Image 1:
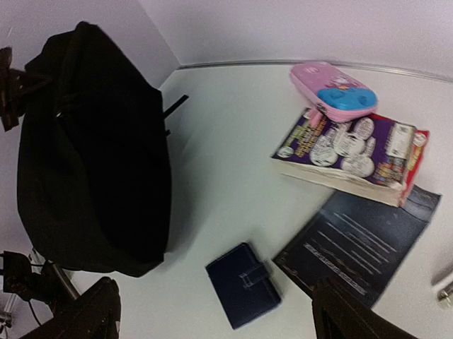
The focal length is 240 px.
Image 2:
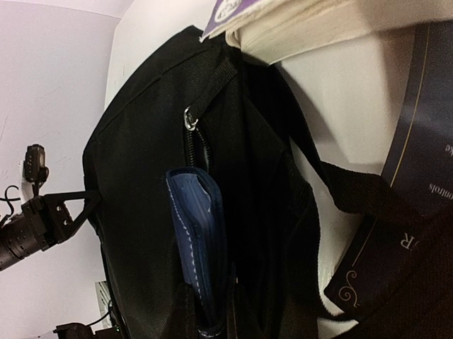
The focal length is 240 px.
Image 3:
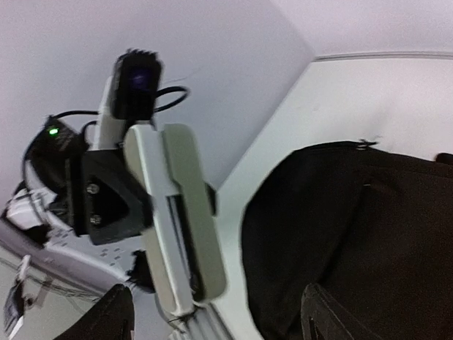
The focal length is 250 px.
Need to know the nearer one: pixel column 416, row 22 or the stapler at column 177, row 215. the stapler at column 177, row 215
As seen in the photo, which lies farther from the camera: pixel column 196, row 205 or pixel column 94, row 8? pixel column 94, row 8
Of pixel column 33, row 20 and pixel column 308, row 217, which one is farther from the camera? pixel column 33, row 20
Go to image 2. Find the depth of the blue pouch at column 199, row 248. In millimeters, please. 81 mm
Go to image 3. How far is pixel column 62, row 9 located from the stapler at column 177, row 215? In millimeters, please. 645 mm
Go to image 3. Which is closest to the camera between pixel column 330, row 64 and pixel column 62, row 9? pixel column 62, row 9
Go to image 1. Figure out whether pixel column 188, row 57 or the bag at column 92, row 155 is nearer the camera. the bag at column 92, row 155
